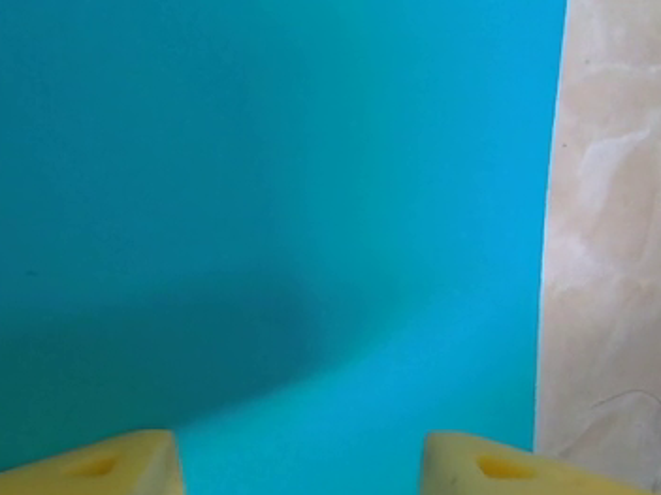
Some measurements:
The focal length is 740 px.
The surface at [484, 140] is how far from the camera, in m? 0.116 meters.
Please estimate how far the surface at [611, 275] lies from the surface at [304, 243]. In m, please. 0.079 meters.
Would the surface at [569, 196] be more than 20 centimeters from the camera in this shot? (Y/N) N.
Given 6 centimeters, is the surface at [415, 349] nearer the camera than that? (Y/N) N.
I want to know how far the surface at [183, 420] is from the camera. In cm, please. 9.8 centimeters.
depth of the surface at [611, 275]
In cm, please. 15.2 centimeters.
